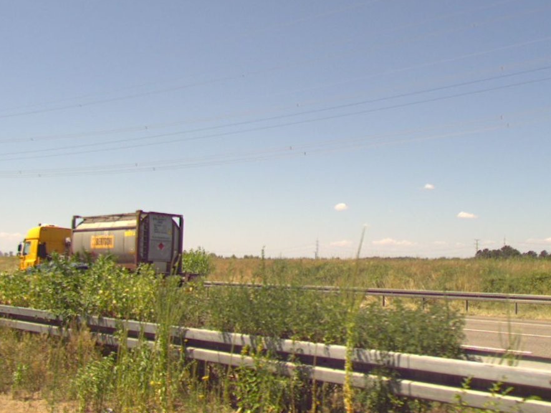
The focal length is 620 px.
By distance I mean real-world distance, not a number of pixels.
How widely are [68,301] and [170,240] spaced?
20.5m

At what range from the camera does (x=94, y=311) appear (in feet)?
24.1

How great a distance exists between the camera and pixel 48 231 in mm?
34935

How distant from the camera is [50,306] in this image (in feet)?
26.9

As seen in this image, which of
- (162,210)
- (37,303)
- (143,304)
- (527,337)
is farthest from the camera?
(162,210)

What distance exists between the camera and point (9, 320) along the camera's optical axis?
29.7 ft

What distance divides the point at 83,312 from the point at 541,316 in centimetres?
1996

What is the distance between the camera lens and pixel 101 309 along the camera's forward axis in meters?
7.39

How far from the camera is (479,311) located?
24881 mm

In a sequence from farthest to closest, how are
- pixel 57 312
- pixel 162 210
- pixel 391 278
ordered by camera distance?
1. pixel 391 278
2. pixel 162 210
3. pixel 57 312

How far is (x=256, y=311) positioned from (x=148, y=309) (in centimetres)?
208

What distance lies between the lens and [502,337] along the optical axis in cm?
416

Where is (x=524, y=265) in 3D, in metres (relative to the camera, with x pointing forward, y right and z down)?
(27.93, 11.47, 2.61)

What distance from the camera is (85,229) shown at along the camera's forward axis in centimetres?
3553

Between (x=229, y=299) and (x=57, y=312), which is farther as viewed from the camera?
(x=57, y=312)

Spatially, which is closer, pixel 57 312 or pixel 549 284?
pixel 57 312

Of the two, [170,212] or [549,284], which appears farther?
[170,212]

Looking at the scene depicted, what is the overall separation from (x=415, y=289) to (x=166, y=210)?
12.0m

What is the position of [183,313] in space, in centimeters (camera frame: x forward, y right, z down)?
(715, -105, 119)

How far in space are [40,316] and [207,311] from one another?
9.84ft

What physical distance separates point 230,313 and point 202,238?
2271 cm

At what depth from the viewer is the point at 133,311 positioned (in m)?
7.15

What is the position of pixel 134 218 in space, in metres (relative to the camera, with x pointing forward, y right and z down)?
(29.60, -6.59, 0.56)
